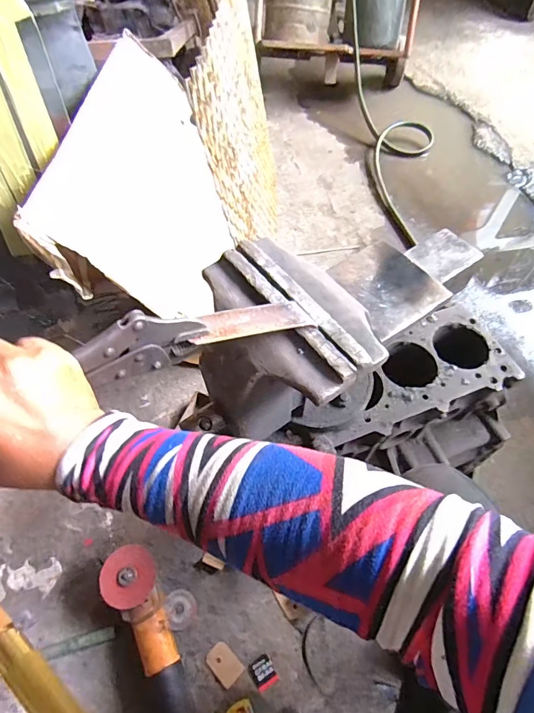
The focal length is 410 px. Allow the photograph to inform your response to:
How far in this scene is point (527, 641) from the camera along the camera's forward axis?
0.462 feet

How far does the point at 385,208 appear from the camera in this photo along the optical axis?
138.0 centimetres

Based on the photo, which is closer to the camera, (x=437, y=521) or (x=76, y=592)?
(x=437, y=521)

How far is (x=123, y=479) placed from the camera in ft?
0.801

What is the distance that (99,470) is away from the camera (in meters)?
0.249

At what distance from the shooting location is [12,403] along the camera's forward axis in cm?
25.1

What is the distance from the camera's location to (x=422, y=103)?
173.1cm

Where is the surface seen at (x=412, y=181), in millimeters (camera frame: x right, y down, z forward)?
(576, -690, 1612)

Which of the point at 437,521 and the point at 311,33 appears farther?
the point at 311,33

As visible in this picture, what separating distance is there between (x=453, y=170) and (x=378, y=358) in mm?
1516

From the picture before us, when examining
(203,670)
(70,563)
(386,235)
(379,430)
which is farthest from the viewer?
(386,235)

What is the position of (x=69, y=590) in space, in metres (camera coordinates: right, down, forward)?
(-0.367, 0.434, 0.758)

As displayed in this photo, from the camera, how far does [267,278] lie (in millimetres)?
425

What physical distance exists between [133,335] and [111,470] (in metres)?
0.101

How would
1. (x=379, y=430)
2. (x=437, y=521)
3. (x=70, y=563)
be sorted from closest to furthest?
1. (x=437, y=521)
2. (x=379, y=430)
3. (x=70, y=563)

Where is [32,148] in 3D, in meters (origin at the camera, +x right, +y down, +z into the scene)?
(-0.420, -0.372, 0.729)

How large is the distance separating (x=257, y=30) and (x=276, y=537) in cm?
208.3

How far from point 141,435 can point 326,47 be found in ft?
6.408

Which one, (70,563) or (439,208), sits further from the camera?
(439,208)

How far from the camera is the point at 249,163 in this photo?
944 mm

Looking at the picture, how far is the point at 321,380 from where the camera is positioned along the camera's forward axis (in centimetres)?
37.0

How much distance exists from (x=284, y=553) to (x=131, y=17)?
5.347 ft

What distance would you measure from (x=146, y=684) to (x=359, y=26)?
223.5cm
